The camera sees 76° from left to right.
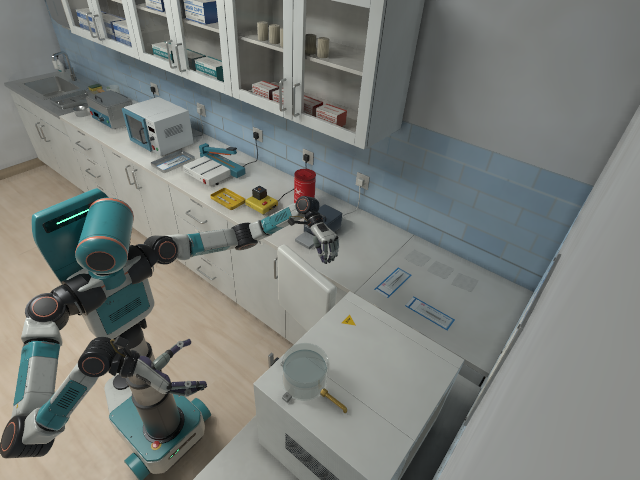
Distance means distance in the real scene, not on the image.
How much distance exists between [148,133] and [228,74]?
0.909m

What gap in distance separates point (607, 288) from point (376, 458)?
3.304 feet

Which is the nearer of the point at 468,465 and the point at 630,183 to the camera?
the point at 630,183

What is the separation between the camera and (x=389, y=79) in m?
1.699

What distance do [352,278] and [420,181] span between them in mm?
604

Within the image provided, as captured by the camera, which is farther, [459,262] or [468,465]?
[459,262]

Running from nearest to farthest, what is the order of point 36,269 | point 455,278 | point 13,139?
point 455,278 < point 36,269 < point 13,139

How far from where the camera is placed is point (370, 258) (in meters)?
2.093

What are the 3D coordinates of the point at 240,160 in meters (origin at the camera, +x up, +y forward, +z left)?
(0.542, 2.791, 0.542)

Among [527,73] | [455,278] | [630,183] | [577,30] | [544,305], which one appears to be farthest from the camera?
[455,278]

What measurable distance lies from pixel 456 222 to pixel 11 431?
6.130 feet

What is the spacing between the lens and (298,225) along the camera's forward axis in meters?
2.273

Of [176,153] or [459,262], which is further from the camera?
[176,153]

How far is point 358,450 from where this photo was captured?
3.279 feet

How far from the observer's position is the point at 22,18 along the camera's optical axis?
357.6cm

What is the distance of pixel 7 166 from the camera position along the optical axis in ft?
13.057

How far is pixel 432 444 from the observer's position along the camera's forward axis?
54.59 inches

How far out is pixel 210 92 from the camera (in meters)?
2.791

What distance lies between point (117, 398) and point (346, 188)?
1677 mm

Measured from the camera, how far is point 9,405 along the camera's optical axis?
228.4cm

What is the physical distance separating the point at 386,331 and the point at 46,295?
1027mm

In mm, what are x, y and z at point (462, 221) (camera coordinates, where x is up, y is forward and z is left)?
(92, 2030, -706)

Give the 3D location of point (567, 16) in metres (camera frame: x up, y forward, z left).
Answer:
(0.757, 1.388, -0.839)
